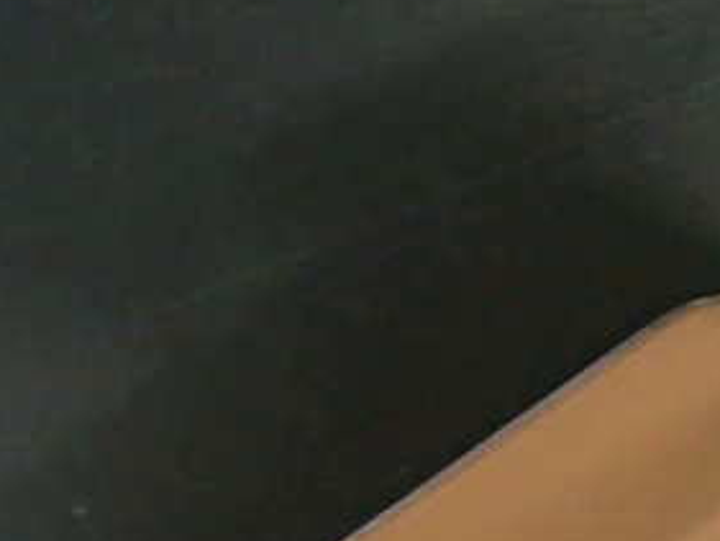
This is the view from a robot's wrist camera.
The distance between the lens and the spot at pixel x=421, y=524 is 12.1 centimeters.
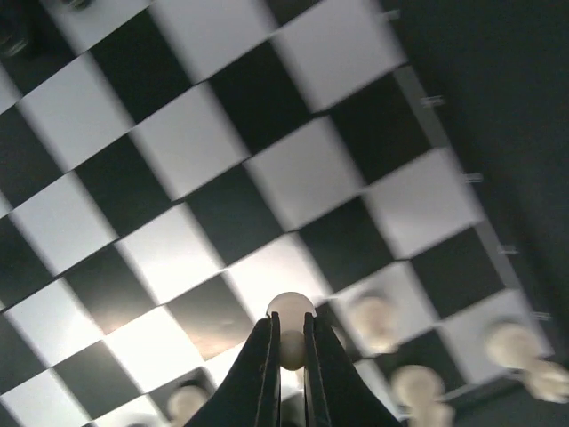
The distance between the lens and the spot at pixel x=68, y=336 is 15.1 centimeters.
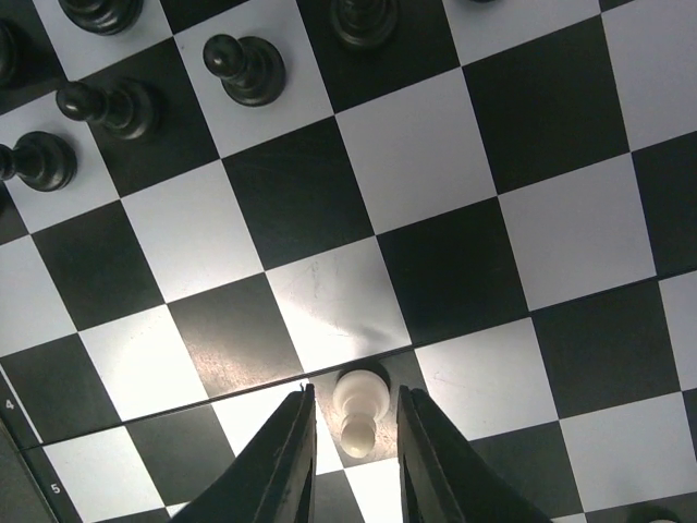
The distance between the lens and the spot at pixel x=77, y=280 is 12.4 centimeters.
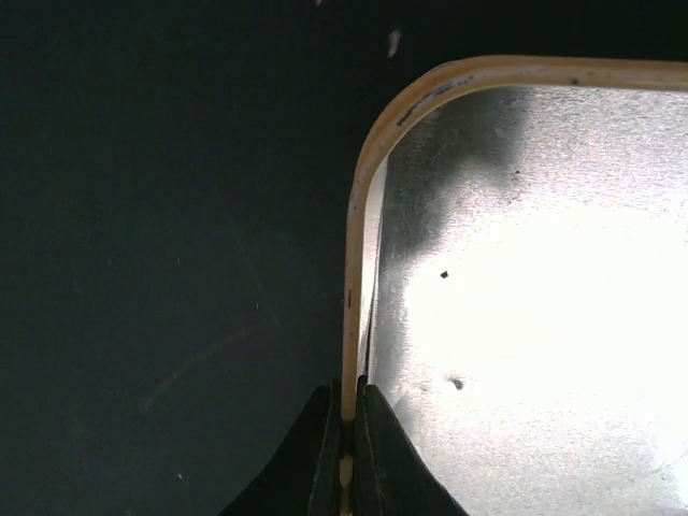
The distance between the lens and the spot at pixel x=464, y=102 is 10.0 centimeters.
